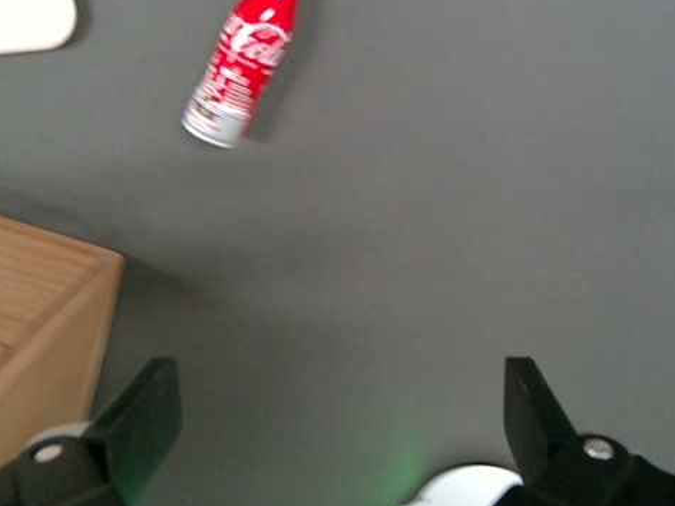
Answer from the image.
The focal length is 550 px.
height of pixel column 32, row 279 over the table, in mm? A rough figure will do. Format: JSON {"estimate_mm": 81}
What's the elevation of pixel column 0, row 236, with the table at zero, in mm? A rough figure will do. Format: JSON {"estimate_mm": 35}
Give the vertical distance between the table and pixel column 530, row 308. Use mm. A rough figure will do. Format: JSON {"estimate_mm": 0}
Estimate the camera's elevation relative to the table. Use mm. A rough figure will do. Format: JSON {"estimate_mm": 513}
